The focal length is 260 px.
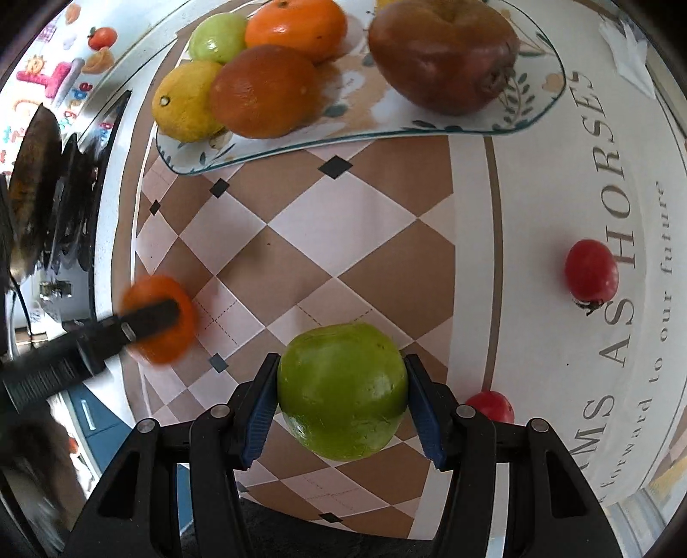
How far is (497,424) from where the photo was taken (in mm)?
68

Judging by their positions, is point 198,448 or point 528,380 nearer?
point 198,448

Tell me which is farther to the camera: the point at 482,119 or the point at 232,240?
the point at 232,240

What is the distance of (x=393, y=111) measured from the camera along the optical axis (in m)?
0.111

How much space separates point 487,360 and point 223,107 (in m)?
0.179

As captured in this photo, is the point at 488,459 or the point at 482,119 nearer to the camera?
the point at 488,459

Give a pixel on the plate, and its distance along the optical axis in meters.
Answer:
(430, 129), 0.092 meters

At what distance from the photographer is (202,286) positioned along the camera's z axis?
0.546ft

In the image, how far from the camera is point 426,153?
0.119 metres

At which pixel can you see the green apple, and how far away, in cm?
[341,391], 8.3 cm

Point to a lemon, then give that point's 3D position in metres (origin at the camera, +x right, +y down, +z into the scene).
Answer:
(185, 101), at (-0.088, -0.108, 0.101)

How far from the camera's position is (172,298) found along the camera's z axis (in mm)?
136

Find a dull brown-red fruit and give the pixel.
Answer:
[445,54]

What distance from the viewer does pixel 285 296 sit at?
0.147m

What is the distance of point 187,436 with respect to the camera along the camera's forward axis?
6.2 centimetres

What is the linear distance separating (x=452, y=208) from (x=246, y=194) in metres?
0.121

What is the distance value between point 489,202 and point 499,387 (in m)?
0.094

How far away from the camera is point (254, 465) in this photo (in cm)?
16.6

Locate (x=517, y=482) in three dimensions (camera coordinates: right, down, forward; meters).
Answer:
(0.050, 0.054, 0.048)

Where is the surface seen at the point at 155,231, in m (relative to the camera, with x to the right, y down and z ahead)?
(-0.160, -0.052, 0.183)

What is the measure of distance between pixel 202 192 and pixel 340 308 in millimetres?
131
